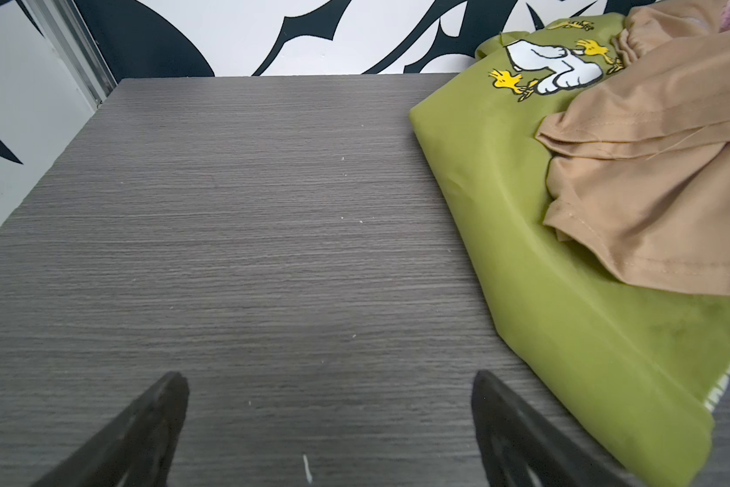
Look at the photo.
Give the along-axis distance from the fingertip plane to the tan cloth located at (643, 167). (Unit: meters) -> 0.127 m or so.
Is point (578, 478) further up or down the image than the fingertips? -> In the image, point (578, 478) appears further down.
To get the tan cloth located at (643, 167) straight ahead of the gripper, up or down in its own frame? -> You'd move up.
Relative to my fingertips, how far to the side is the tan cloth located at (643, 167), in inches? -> Estimate: 8.5 in to the right.
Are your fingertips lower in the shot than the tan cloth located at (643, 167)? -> Yes.
